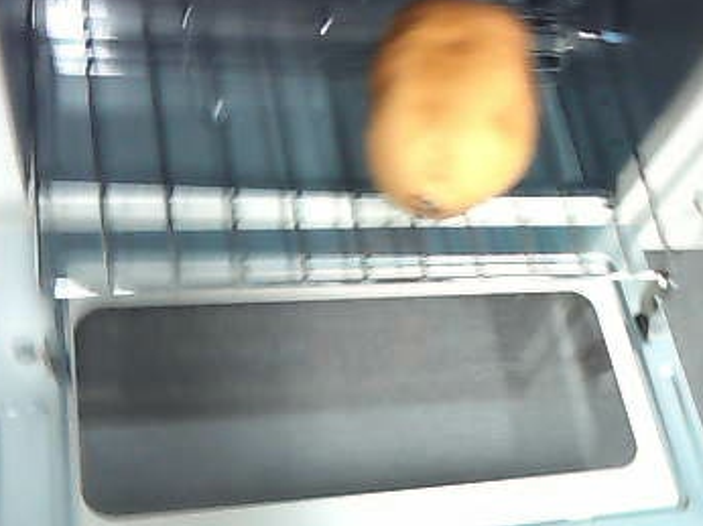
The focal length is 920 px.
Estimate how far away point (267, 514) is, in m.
0.341
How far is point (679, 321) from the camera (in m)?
0.489
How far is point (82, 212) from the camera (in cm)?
36.3
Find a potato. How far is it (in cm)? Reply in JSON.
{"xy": [456, 100], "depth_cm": 31.9}
